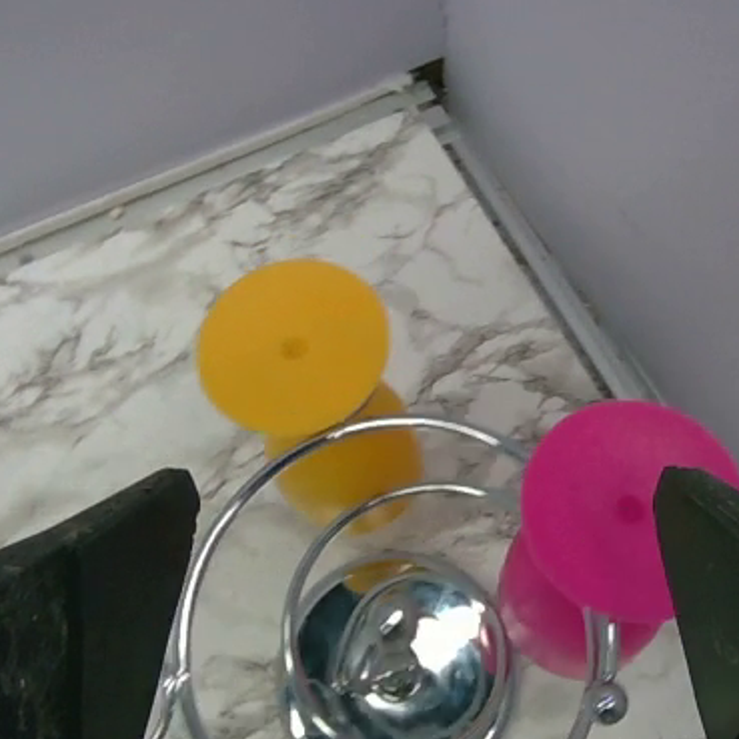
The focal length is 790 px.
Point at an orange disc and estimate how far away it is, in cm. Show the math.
Position in the image: (293, 341)
Edges: (199, 347), (387, 347)
Size in pixels = 387 - 199 = 188 px
Real size ~ 7.2 cm
Depth = focal length * real size / size in pixels = 790 * 7.2 / 188 = 30.3 cm
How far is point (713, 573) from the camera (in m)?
0.116
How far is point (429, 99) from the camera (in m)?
0.676
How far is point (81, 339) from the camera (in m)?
0.568
